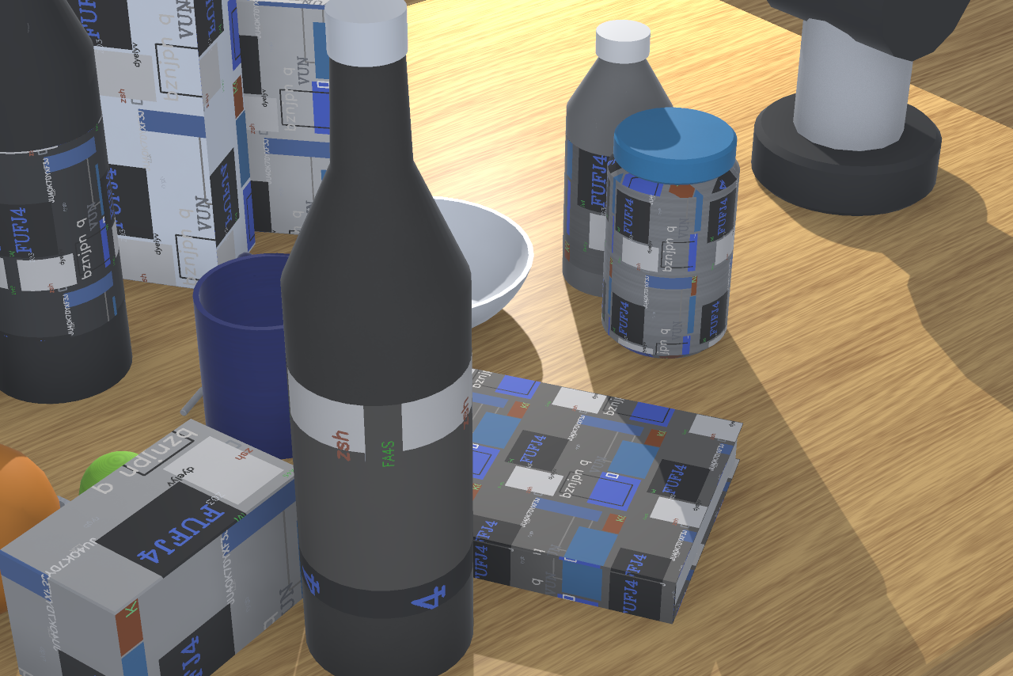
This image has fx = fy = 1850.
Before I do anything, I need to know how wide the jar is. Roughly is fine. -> Approximately 7 cm
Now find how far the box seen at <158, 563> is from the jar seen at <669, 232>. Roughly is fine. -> Approximately 34 cm
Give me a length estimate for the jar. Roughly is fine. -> Approximately 14 cm
